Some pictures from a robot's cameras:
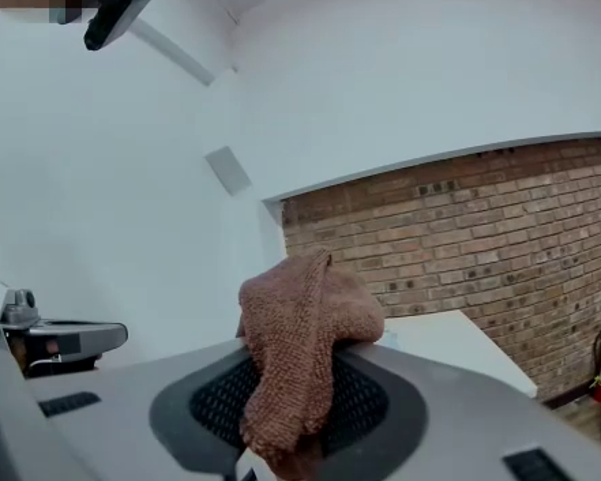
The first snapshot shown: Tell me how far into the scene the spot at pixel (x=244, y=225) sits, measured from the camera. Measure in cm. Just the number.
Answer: 103.1
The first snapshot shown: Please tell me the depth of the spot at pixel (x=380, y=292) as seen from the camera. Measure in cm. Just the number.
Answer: 95.9
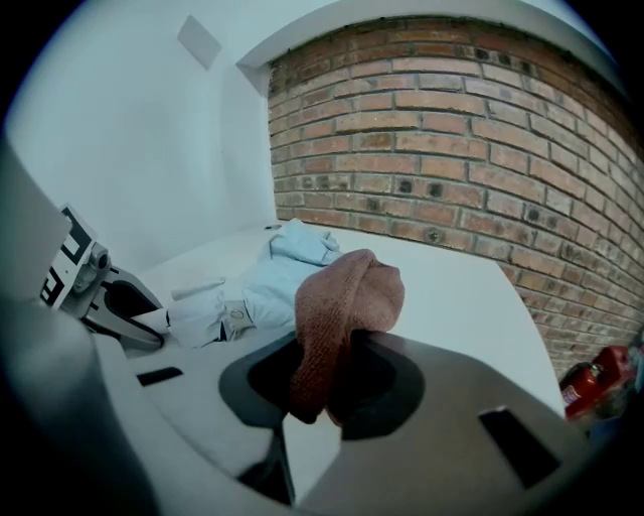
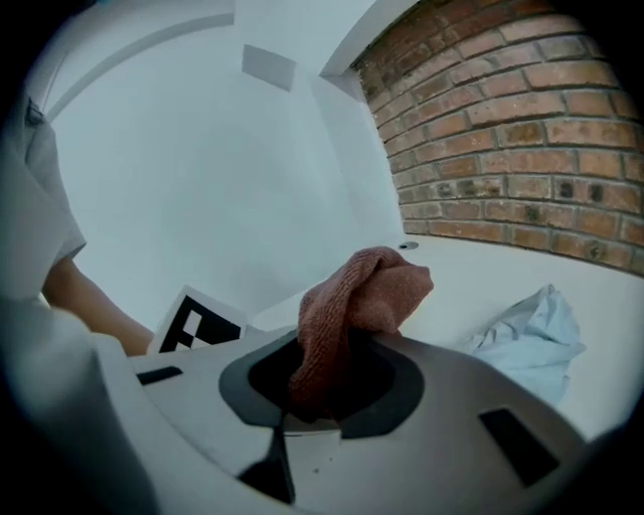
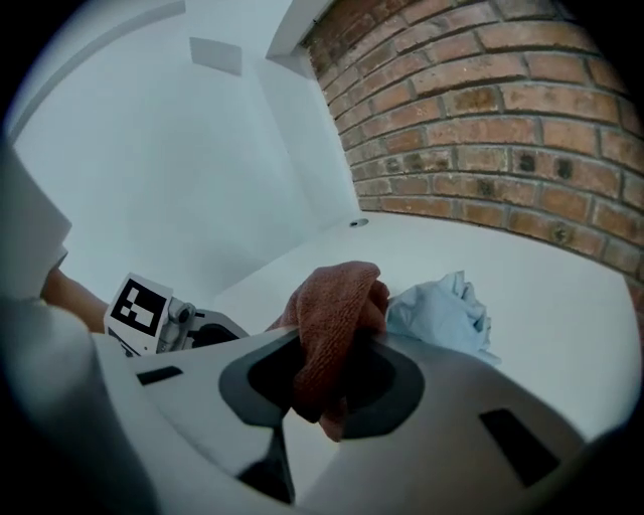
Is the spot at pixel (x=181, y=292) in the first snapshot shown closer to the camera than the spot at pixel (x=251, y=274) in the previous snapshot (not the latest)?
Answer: No.
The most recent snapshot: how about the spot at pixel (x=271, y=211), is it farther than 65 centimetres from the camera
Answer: No.
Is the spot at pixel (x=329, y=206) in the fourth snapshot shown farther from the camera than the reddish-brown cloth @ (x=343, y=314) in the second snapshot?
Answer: Yes.
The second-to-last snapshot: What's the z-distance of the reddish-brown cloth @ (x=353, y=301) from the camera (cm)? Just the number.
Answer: 8.8
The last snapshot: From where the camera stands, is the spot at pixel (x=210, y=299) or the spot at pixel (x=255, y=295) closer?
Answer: spot at pixel (x=255, y=295)
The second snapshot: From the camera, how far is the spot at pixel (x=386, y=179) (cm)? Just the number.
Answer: 38.5
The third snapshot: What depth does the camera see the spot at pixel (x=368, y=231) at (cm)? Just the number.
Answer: 53.3
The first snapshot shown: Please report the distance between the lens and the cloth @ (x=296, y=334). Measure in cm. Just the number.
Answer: 7.5
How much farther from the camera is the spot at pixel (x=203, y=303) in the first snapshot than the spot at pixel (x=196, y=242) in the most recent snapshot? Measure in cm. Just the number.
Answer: 37.5
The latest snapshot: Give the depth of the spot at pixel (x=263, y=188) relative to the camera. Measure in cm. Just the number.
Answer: 45.0
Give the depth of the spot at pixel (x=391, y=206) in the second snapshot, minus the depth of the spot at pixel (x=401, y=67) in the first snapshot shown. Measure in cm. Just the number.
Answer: -39.6
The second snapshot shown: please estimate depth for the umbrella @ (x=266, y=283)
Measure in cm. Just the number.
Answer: 14.0
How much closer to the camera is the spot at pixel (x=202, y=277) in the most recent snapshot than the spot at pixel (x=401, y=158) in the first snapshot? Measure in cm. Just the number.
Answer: 35.4
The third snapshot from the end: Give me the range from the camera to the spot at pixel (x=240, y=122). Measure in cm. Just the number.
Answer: 43.0
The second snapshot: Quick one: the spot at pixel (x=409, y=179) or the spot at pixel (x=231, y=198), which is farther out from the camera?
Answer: spot at pixel (x=231, y=198)
